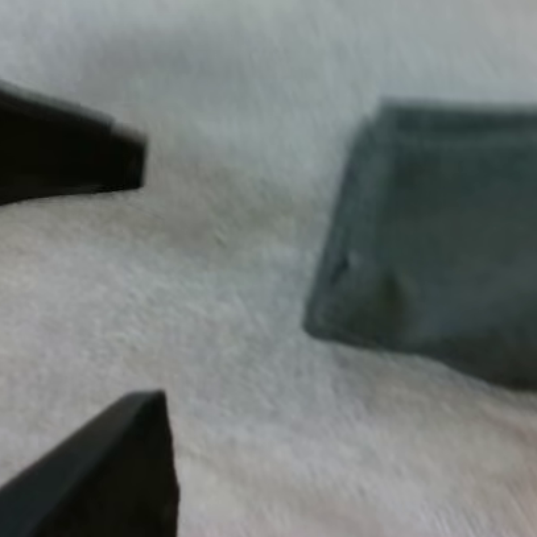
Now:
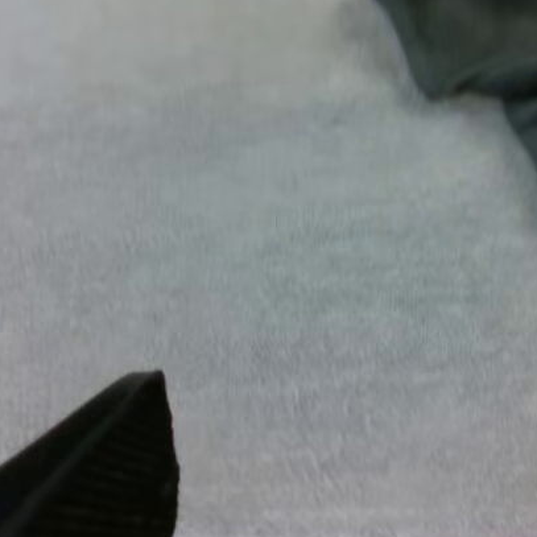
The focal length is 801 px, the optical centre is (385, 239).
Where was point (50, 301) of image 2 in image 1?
[343, 88]
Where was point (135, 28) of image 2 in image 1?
out of view
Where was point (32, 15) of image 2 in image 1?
out of view
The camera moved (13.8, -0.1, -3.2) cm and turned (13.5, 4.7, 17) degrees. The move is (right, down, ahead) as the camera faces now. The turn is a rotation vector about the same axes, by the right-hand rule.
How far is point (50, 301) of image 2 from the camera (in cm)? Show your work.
Same point in image 1: (343, 88)
Lens distortion: small
With the camera's turn undone = (343, 88) rotated by (-13.5, -4.7, -17) degrees = (264, 304)
Parallax in x = 264 − 50 = 214 px
Pixels from centre = 264 − 385 = -121 px
Depth = (focal length × move right − pixels from centre × move ahead) / parallax = (801 × 13.8 − (-121) × (-3.2)) / 214 = (11053.8 − 387.2) / 214 = 10666.6 / 214 = 49.8 cm
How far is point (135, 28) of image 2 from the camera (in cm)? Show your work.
Same point in image 1: out of view, so can't triangulate
Depth ≈ 59.7 cm
